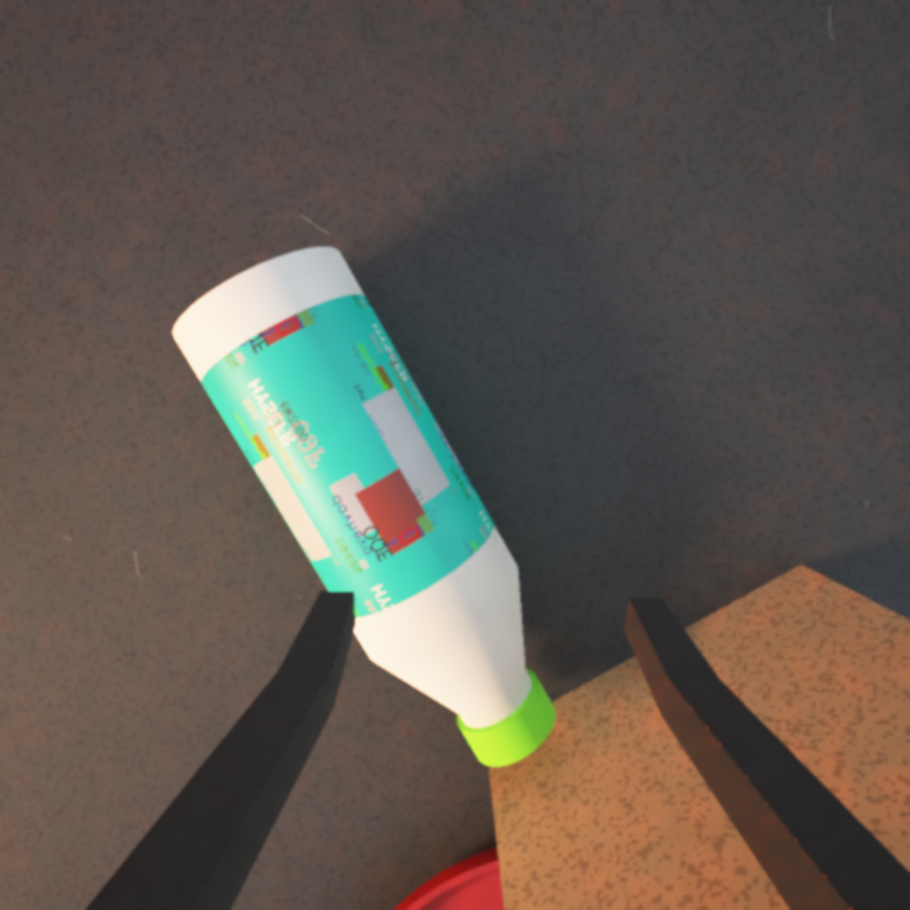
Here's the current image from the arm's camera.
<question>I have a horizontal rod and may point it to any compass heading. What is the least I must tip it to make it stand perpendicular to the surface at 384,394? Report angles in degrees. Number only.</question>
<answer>43</answer>
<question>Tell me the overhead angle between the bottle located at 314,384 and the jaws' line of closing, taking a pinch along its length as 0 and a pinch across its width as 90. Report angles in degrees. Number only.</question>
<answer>59</answer>
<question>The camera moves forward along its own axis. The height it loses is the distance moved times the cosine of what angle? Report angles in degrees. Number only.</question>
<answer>7</answer>
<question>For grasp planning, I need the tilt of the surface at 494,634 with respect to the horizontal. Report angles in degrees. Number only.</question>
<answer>40</answer>
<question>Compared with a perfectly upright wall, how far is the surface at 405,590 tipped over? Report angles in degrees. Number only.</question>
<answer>87</answer>
